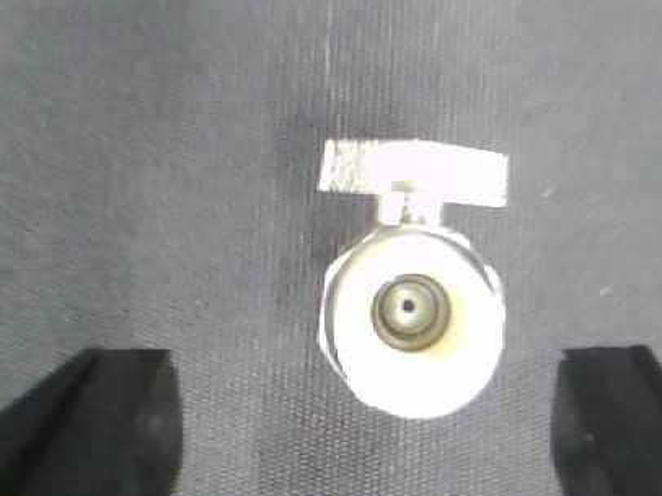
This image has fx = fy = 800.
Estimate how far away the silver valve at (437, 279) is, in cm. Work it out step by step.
True span ≈ 4.0 cm
Edge pixels: (325, 278), (498, 280)
Span in pixels = √((498 - 325)² + (280 - 278)²) = 173 px
Depth = focal length · true span / span in pixels = 800 · 4.0 / 173 = 18.5 cm
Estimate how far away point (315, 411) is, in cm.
26.2
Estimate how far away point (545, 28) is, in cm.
26.6
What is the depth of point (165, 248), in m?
0.266
